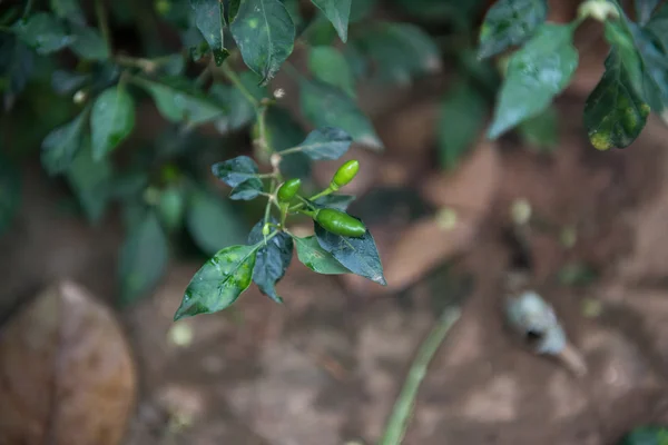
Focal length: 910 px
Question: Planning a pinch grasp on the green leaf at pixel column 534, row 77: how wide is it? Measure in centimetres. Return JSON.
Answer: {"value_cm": 2.5}

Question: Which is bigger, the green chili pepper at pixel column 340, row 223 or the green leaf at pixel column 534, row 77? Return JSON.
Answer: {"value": "green leaf"}

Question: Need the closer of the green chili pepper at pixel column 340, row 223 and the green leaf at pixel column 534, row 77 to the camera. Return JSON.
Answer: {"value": "green chili pepper"}

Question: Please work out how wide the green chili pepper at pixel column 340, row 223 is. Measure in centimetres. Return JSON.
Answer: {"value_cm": 0.8}

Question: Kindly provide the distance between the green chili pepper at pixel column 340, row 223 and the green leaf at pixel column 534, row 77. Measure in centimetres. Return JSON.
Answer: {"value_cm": 12.7}

